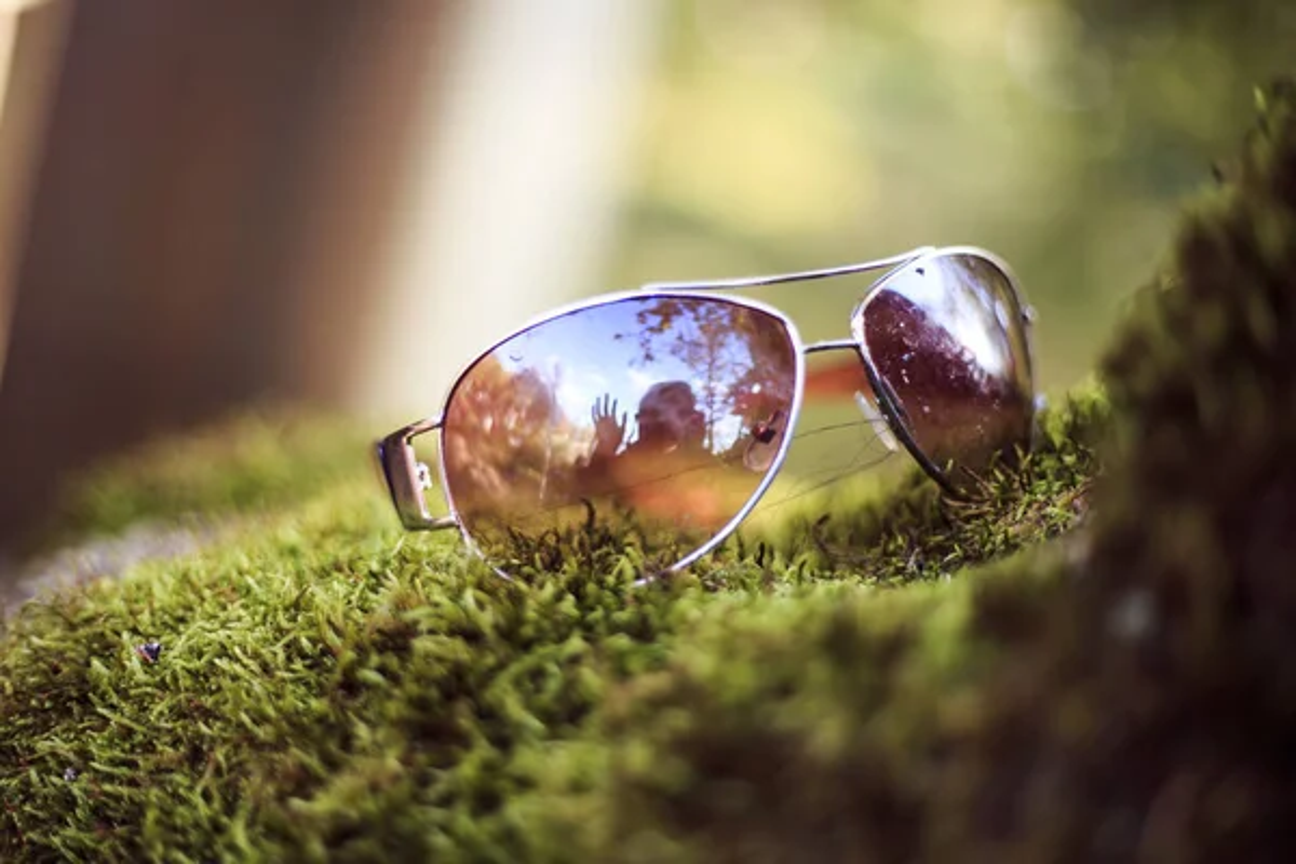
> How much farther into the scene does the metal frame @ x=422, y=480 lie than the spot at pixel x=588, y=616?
5.3cm.
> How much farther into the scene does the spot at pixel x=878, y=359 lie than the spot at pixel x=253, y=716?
4.4cm.
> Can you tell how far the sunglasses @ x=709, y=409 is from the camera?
28.9cm.
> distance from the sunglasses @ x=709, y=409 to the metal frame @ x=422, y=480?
5.4cm.
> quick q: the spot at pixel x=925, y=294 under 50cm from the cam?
Yes.
